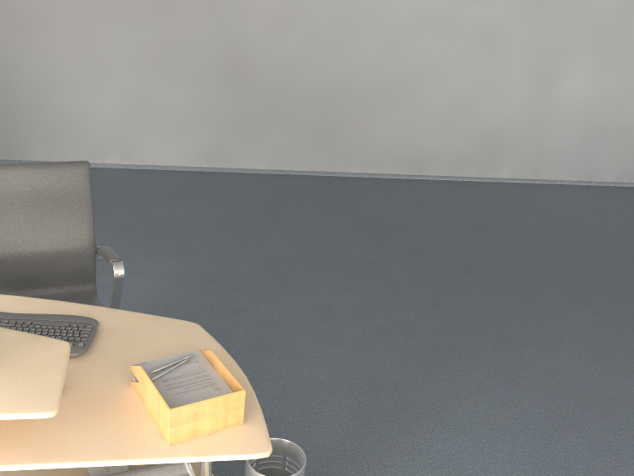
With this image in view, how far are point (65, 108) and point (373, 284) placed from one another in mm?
3032

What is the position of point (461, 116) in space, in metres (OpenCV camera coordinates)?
(1.30, -1.09, 6.66)

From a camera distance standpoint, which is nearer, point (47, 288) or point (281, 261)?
point (47, 288)

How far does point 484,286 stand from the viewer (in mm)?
4829

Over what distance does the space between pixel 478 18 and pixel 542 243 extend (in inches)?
81.3

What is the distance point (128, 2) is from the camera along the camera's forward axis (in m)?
5.75

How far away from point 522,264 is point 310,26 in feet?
8.51

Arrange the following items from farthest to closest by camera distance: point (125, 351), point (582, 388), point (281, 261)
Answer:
point (281, 261) → point (582, 388) → point (125, 351)

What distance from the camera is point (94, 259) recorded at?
3148 millimetres

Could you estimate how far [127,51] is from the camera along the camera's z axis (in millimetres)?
5889

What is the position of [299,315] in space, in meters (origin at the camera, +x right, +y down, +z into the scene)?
(-0.10, 0.44, 4.22)

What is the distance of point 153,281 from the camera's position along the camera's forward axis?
442cm

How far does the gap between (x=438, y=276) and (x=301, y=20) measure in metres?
2.51

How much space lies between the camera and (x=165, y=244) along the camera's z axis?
492 centimetres

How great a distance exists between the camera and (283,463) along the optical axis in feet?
8.74

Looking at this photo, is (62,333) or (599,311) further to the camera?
(599,311)

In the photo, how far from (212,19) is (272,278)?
2.45 metres

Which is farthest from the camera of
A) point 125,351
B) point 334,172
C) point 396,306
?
point 334,172

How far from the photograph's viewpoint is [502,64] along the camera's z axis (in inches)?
257

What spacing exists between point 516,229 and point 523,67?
165 centimetres

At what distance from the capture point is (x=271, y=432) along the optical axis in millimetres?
3234

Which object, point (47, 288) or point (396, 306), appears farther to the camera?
point (396, 306)

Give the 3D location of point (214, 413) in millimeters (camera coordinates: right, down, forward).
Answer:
(-283, 485, 2033)
